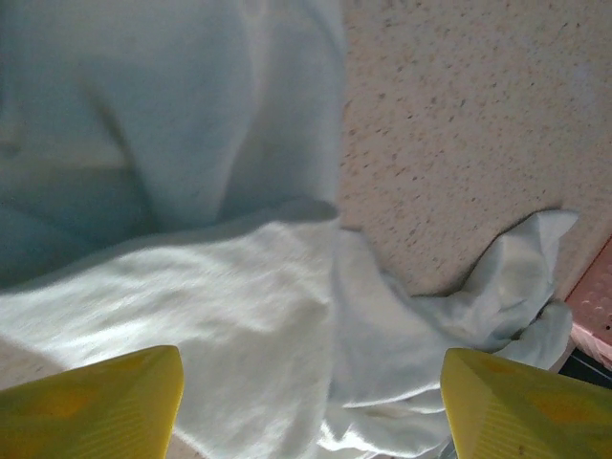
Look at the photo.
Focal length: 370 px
Operator: Sighting down the gripper, is the white cloth at (x=168, y=119) within 37 mm of that line? Return JSON.
Robot: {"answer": false}
Operator: Depth of the white cloth at (x=168, y=119) from the viewer (mm)? Return JSON.
Robot: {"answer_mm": 133}
